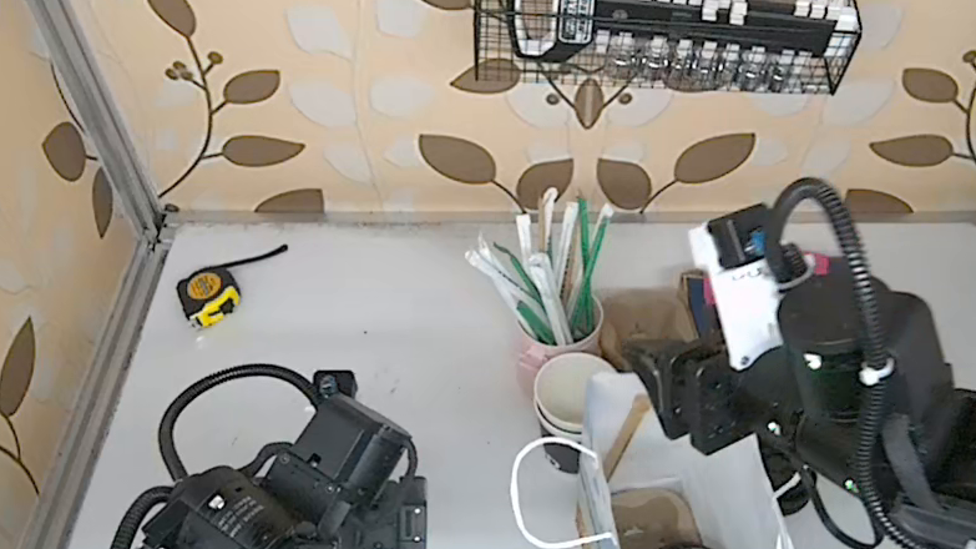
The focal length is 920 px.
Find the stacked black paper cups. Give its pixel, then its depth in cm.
(559, 404), 89.8 cm
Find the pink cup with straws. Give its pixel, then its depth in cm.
(542, 280), 88.4 cm
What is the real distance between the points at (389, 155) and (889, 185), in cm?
65.9
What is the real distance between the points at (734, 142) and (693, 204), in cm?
10.9
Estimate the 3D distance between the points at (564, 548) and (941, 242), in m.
0.804
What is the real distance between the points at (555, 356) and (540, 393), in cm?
5.5
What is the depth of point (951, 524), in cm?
43.6
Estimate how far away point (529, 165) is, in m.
1.200
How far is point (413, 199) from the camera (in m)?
1.236
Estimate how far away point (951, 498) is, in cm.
43.2
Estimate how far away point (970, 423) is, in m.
0.471
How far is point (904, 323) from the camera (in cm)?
43.0
